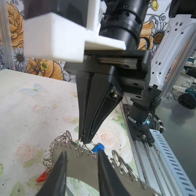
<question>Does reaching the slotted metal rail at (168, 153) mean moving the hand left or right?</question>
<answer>For alignment with the slotted metal rail at (168, 153), the direction of travel is right.</answer>
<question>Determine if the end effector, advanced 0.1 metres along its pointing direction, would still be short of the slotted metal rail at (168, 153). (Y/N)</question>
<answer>Y</answer>
